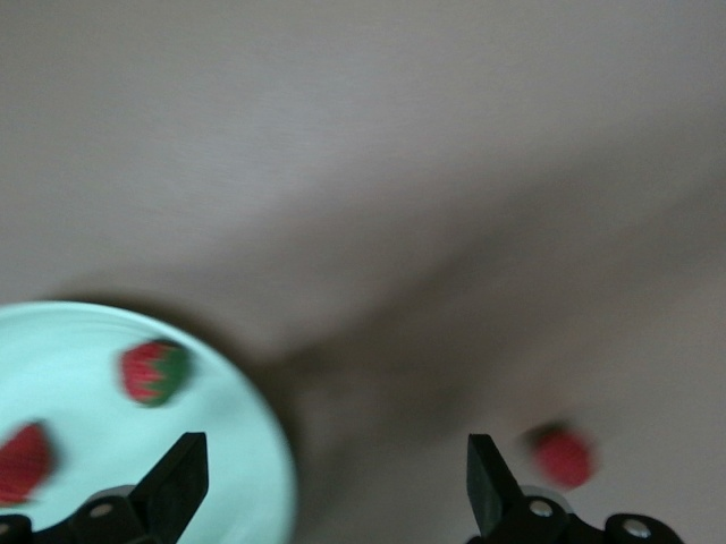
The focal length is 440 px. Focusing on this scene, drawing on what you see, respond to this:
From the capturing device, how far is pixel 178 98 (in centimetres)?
20.4

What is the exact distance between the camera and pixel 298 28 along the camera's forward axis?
20.2cm

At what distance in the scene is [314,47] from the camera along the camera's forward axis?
0.671 feet

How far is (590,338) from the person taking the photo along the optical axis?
0.24 meters

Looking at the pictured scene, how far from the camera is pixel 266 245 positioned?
0.721 feet

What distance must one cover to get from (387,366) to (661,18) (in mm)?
223

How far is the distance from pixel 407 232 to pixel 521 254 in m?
0.06

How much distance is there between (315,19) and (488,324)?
0.571 ft

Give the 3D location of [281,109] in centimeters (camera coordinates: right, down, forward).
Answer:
(-4.0, -8.0, 20.9)

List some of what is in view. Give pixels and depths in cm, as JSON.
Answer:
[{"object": "stray berry", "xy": [564, 457], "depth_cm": 24.2}]

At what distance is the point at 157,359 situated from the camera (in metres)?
0.20

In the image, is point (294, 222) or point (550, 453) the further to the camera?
point (550, 453)

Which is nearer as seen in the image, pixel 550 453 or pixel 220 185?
pixel 220 185

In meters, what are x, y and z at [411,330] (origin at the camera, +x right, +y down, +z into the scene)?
(0.024, 0.029, 0.235)

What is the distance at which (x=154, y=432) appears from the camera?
0.23 m

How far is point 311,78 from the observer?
0.679 feet
